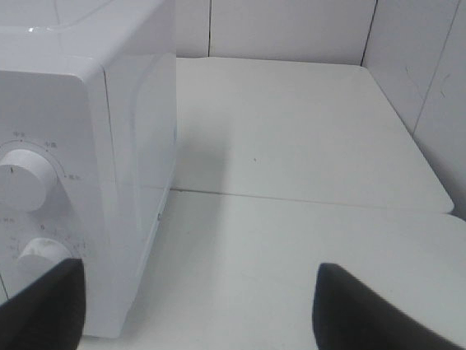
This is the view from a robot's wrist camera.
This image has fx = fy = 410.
### right of the claw: the round button at column 24, row 177?
A) No B) Yes
A

### How far forward until the jaws are level with the microwave at column 58, row 106?
A) 5.3 cm B) 14.5 cm C) 8.8 cm D) 3.2 cm
B

### How far ahead along the tool axis is the round button at column 24, row 177 from the TCP?
A) 37.4 cm B) 14.2 cm C) 60.9 cm D) 23.0 cm
B

### Estimate how far the microwave at column 58, row 106 sits to the left or right of the gripper tips.
A) 8.2 cm left B) 8.2 cm right
A

